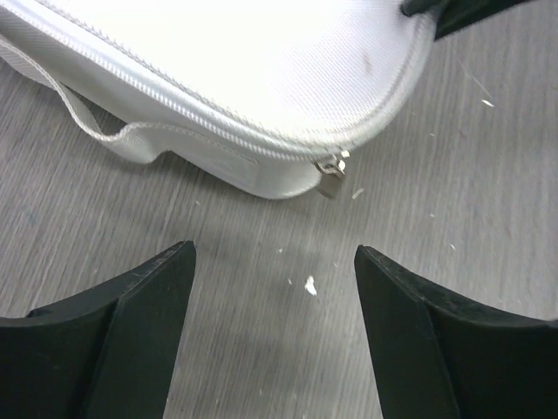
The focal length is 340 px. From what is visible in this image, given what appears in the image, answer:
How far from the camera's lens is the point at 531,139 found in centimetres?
24.3

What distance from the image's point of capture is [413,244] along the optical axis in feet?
0.700

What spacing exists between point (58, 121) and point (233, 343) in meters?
0.162

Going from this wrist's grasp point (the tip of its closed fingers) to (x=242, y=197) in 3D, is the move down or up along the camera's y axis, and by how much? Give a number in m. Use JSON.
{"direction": "up", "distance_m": 0.025}

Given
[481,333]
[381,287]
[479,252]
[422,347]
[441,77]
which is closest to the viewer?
[481,333]

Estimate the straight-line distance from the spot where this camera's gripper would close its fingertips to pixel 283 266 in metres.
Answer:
0.052

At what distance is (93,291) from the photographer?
9.1 centimetres

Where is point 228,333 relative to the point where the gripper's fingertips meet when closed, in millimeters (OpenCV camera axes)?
(-25, 50, 38)

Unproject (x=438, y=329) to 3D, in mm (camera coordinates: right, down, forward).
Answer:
(35, 26, 73)

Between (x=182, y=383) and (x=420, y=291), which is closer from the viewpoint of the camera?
(x=420, y=291)

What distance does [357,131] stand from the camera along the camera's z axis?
121 mm

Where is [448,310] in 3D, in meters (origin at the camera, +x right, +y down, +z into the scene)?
(0.039, 0.023, 0.077)

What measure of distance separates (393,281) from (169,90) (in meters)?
0.095

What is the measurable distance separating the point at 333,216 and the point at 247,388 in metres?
0.108

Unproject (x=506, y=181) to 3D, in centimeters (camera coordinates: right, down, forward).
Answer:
(15.6, -2.1, 23.3)

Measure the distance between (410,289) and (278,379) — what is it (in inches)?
4.80

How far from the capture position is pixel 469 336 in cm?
6.2

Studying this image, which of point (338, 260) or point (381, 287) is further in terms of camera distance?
point (338, 260)

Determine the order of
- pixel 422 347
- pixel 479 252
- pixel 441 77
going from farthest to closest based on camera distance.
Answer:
pixel 441 77 > pixel 479 252 > pixel 422 347

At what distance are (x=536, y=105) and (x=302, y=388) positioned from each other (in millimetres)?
258

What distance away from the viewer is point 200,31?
0.121 meters

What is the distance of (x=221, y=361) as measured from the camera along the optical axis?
0.183 metres

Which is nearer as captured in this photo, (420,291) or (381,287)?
(420,291)

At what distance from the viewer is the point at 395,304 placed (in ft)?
0.328

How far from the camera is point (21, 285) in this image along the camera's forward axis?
0.177 m

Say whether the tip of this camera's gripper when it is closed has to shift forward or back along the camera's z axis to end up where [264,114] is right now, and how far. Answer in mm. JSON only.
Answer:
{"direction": "back", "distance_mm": 34}

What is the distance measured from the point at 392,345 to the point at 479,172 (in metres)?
0.178
